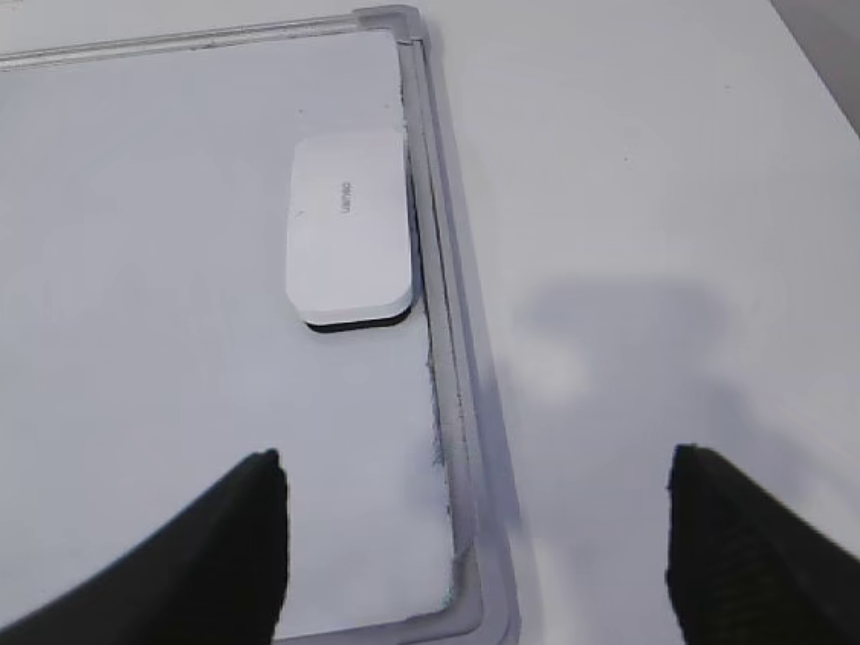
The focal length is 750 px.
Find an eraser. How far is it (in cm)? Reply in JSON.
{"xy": [352, 228], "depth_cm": 37.5}
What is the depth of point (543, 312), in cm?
38.5
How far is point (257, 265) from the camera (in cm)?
40.4
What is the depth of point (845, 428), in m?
0.338
